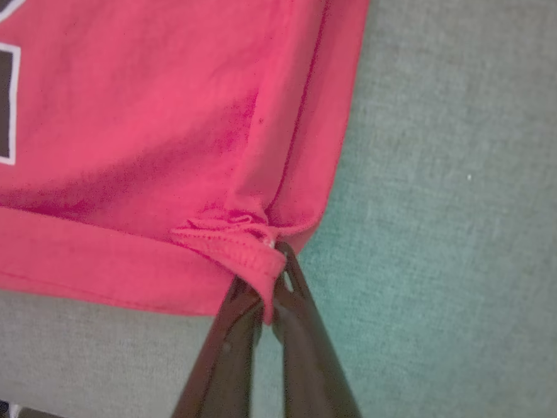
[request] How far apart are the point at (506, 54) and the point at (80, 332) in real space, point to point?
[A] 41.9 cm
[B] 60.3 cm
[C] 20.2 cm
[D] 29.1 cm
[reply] [C] 20.2 cm
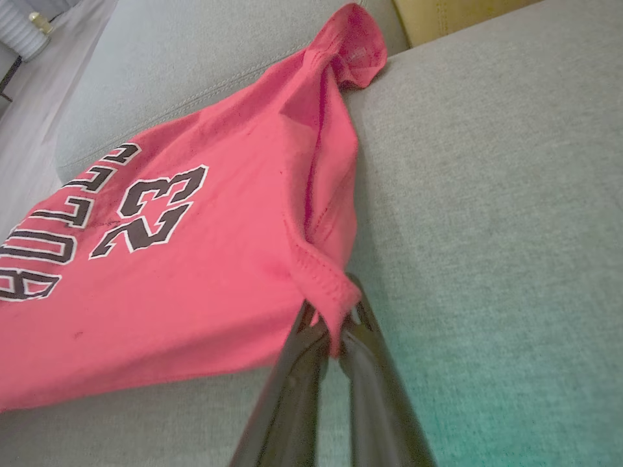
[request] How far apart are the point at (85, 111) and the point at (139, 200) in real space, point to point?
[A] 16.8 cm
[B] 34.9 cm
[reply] [B] 34.9 cm
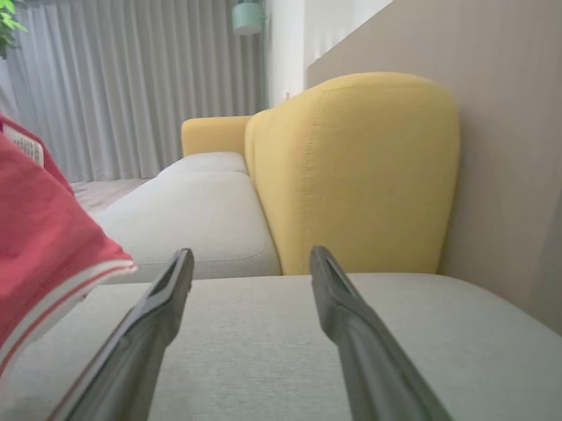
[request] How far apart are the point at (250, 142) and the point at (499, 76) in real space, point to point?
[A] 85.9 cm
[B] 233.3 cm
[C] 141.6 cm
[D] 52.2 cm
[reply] [C] 141.6 cm
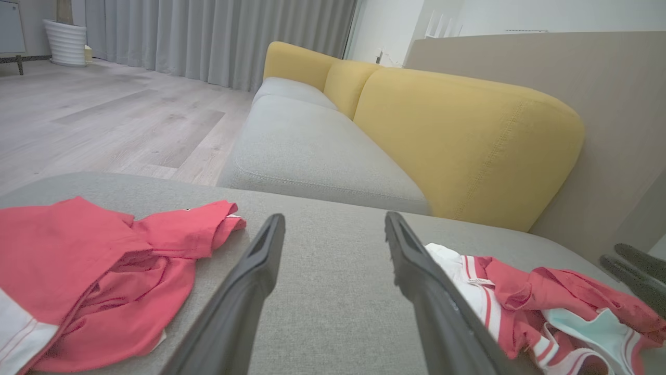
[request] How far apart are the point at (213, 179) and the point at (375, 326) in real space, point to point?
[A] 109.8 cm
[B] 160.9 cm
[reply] [A] 109.8 cm
